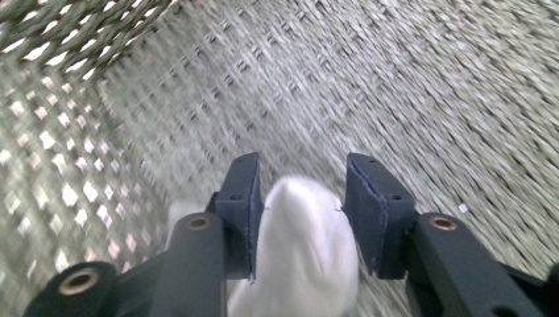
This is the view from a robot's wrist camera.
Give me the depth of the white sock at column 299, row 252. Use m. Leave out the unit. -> 0.095
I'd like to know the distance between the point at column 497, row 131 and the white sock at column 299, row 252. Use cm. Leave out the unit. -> 11.5
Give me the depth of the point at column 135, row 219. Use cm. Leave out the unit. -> 14.1
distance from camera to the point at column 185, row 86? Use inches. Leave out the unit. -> 6.7
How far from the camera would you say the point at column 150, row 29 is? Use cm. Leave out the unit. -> 17.4
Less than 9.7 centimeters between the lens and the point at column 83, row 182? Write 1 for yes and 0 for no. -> 0
